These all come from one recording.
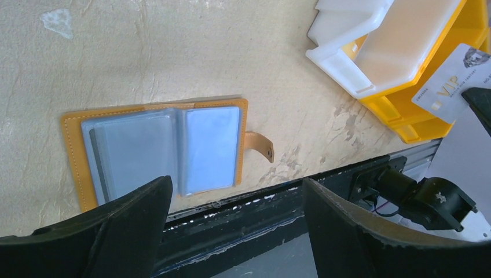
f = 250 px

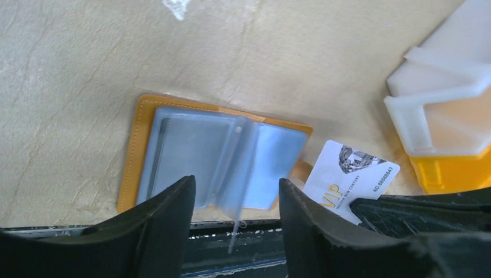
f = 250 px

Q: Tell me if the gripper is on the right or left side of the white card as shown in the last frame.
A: Left.
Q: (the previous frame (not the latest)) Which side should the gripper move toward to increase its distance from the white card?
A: Left.
